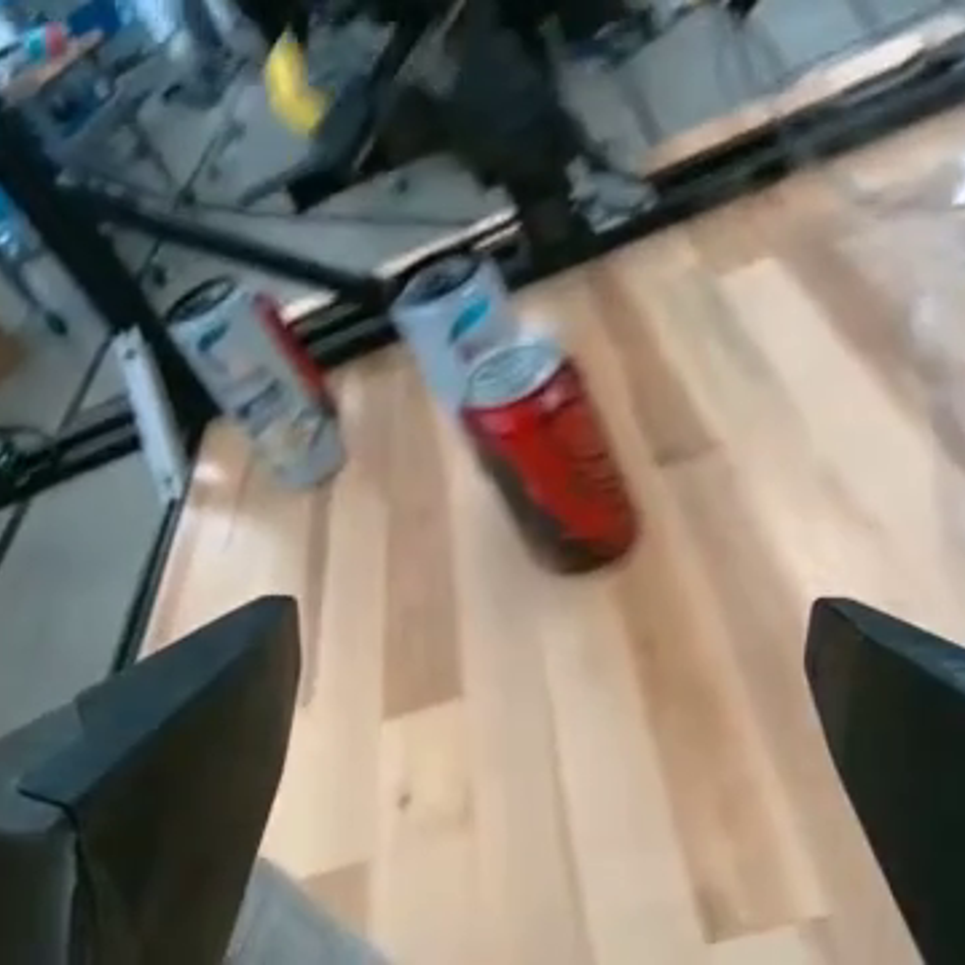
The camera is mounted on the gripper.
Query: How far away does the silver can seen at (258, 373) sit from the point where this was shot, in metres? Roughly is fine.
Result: approx. 0.60m
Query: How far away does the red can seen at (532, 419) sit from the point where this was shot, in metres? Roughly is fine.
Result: approx. 0.41m
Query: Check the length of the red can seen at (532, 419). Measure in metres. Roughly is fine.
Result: approx. 0.12m
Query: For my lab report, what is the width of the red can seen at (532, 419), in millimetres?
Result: approx. 59mm
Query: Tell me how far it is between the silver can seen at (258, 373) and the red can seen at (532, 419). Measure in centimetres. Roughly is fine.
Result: approx. 26cm
